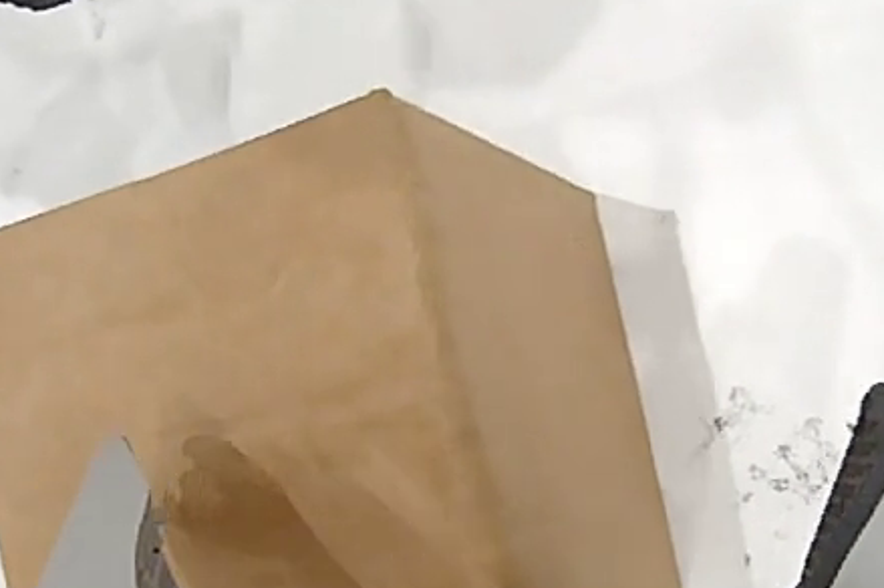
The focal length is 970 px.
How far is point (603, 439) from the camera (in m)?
0.158
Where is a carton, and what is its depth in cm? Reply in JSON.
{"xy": [353, 401], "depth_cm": 12.0}
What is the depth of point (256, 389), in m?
0.125
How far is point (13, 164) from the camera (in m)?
0.252
